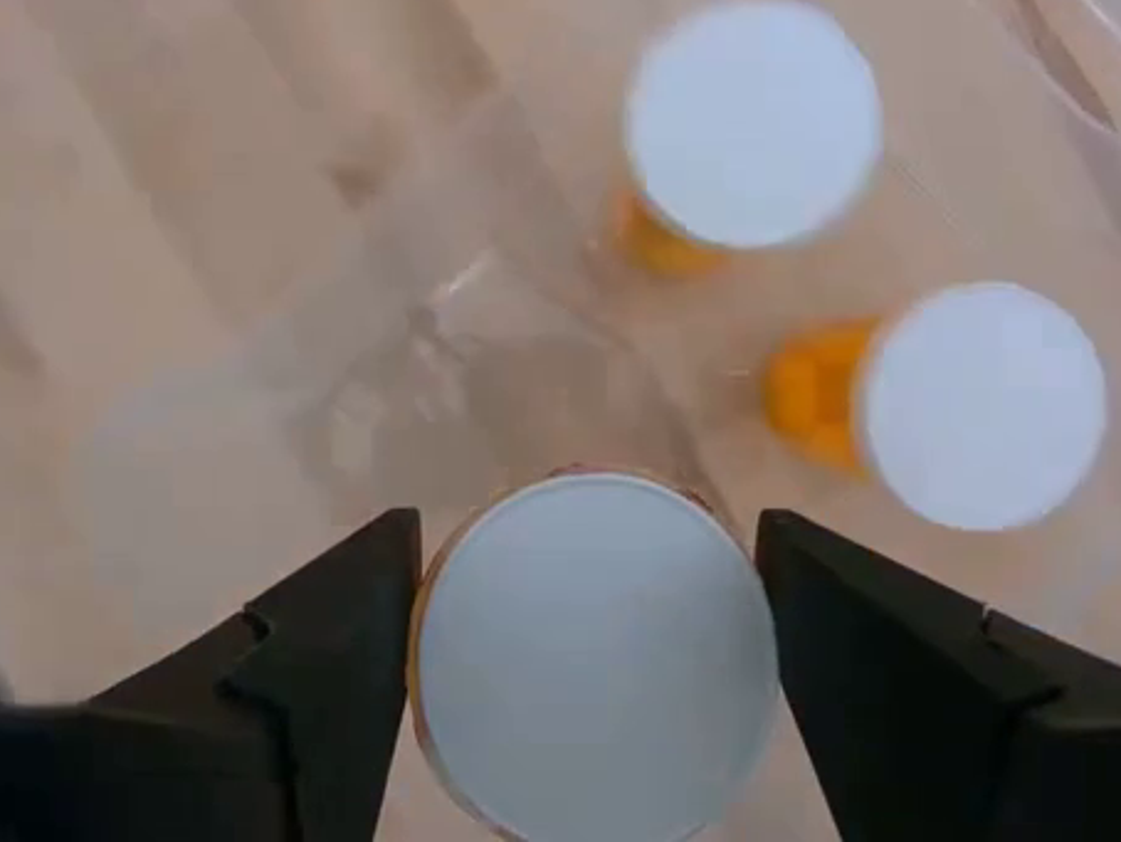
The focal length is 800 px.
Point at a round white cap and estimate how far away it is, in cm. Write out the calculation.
Position in the image: (981, 406)
Edge pixels: (982, 282), (982, 529)
Span in the image = 529 - 282 = 247 px
Real span ≈ 4.6 cm
Depth = focal length × real span / span in the image = 800 × 4.6 / 247 = 14.9 cm
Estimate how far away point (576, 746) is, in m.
0.10
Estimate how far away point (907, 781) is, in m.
0.07
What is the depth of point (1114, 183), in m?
0.22
